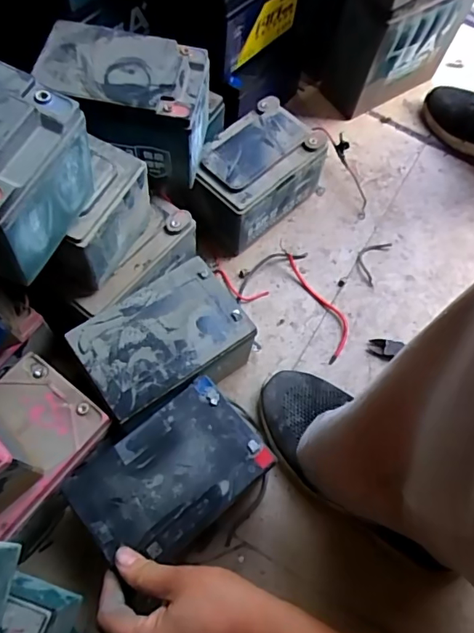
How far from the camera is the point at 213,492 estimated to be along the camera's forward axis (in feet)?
1.290

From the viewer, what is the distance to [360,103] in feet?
2.270

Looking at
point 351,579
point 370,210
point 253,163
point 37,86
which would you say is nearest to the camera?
point 37,86

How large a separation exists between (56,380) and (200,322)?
5.34 inches

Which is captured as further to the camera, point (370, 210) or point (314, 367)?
point (370, 210)

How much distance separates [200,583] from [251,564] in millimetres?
151

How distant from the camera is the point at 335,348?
1.833 feet

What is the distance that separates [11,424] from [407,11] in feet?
2.024

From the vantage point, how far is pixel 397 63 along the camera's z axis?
0.656 m

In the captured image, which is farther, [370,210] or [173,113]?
[370,210]

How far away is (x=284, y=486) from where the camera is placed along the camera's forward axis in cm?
49.1

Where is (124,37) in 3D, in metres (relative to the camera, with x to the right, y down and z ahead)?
(-0.106, -0.261, 0.458)

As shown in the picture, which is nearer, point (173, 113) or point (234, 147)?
point (173, 113)

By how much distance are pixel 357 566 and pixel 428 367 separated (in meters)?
0.358

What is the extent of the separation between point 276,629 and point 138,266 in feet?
1.072

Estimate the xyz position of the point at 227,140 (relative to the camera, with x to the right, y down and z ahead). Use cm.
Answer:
(-1.1, -19.8, 54.8)

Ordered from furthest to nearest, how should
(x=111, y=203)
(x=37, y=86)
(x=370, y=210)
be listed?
(x=370, y=210) → (x=111, y=203) → (x=37, y=86)

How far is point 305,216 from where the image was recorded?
2.066 feet

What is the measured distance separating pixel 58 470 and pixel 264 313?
0.914ft

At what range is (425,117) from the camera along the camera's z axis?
71.7 centimetres

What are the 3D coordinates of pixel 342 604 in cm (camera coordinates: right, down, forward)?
(10.0, 27.1, 46.0)

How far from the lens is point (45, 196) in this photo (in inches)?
12.46

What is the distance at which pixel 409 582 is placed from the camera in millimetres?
464
